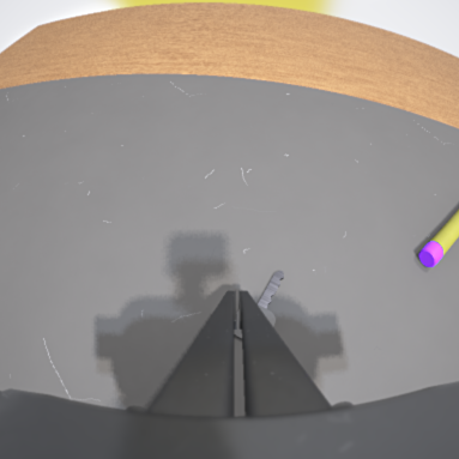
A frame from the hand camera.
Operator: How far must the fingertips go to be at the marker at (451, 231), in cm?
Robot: around 15.8 cm
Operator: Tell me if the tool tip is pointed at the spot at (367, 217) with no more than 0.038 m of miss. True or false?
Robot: false
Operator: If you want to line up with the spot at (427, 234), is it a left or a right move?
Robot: right
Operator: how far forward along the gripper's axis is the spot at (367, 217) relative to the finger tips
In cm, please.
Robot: around 6.1 cm
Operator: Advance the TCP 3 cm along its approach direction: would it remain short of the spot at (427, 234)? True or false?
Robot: true
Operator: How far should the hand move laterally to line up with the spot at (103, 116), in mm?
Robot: 127 mm to the left
